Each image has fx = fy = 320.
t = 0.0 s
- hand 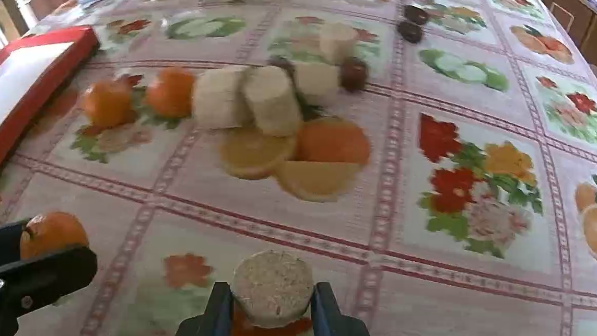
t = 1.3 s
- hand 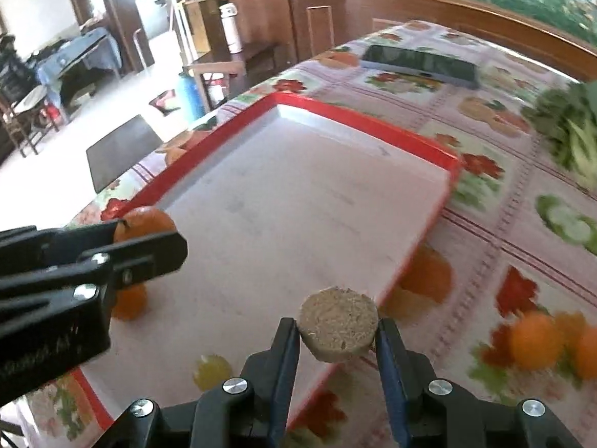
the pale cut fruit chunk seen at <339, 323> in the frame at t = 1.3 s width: 29 millimetres
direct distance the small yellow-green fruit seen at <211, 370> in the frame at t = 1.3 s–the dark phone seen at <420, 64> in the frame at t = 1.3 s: 422 millimetres
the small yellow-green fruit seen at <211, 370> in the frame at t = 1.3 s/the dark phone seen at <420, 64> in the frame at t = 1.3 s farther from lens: the dark phone
